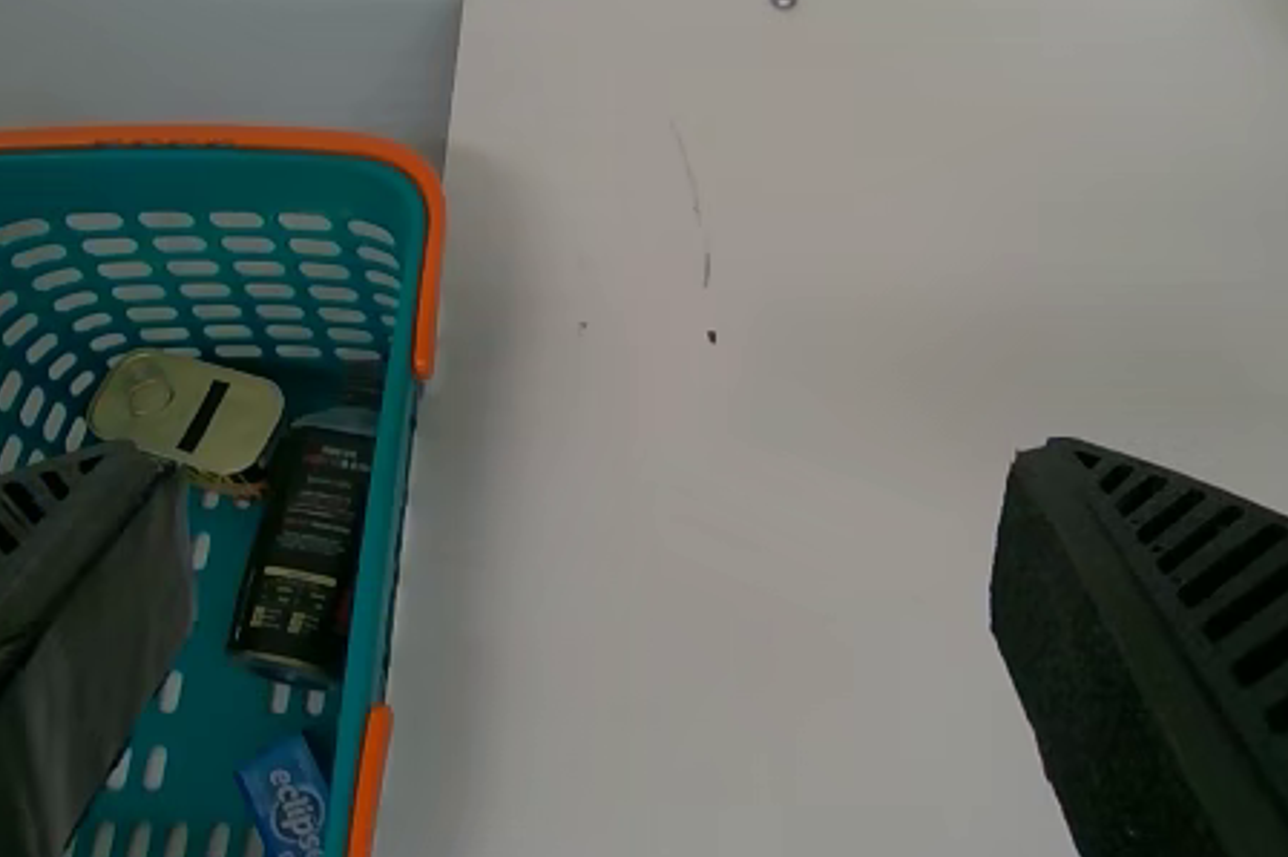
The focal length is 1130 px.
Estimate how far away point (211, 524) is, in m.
0.609
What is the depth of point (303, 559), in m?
0.531
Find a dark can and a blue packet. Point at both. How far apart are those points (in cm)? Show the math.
Dark can: at (288, 634), depth: about 51.7 cm
Blue packet: at (283, 786), depth: about 52.5 cm
Gap across the image: about 7.4 cm
Depth gap = 52.5 - 51.7 = 0.8 cm
Straight-line distance = sqrt(gap across the image^2 + depth gap^2) = sqrt(7.4^2 + 0.8^2) = 7.4 cm
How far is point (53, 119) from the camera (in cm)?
69.7
